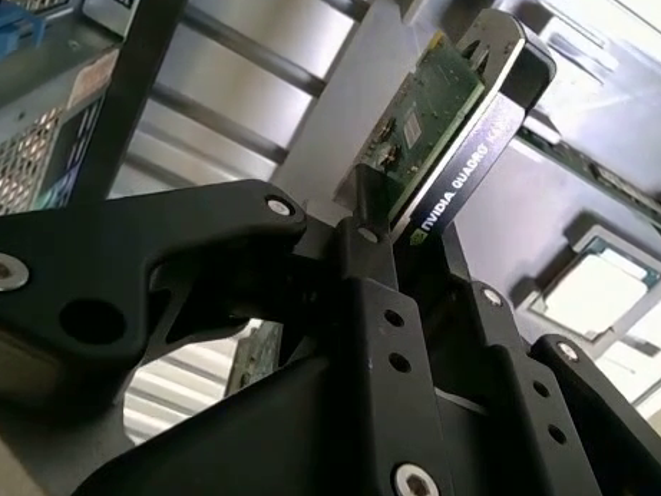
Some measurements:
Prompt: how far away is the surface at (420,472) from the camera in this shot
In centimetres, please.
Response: 6.4 centimetres.

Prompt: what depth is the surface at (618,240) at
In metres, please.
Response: 0.268 metres.

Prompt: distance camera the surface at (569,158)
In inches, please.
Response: 9.6 inches.

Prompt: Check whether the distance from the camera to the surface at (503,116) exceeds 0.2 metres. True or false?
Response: False.

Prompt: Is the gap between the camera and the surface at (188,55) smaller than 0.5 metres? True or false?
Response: True.

